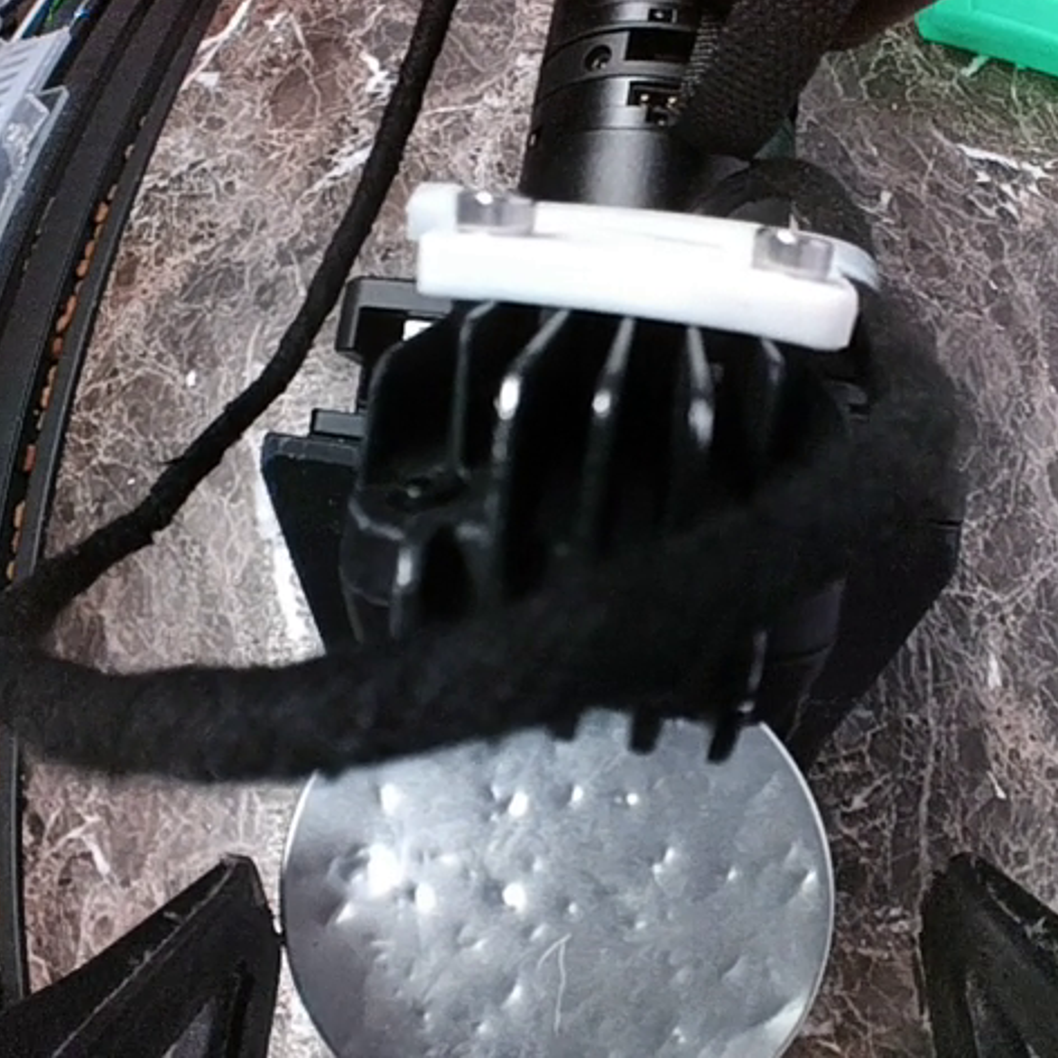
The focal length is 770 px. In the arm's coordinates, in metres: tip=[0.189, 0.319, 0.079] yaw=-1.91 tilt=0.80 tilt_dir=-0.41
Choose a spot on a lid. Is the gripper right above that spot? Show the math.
Lid: at (552, 904)
Going straight down, the gripper lands at: (597, 903)
Error right in the picture ≈ -0.007 m
Error up in the picture ≈ 0.001 m
Picture right, in the arm's axes = (cos(yaw), sin(yaw)) = (cos(-1.91), sin(-1.91)) = (-0.333, -0.943)
Picture up, in the arm's axes = (-sin(yaw), cos(yaw)) = (0.943, -0.333)
Move = error right · picture right + error up · picture up = -0.007 · (-0.333, -0.943) + 0.001 · (0.943, -0.333) = (0.003, 0.006) m
New position = tip + move = (0.189, 0.319) + (0.003, 0.006) = (0.192, 0.325) m
Distance to move = √(0.003² + 0.006²) = 0.007 m
Lined up (within 0.02 m)? 0.007 < 0.02, so yes
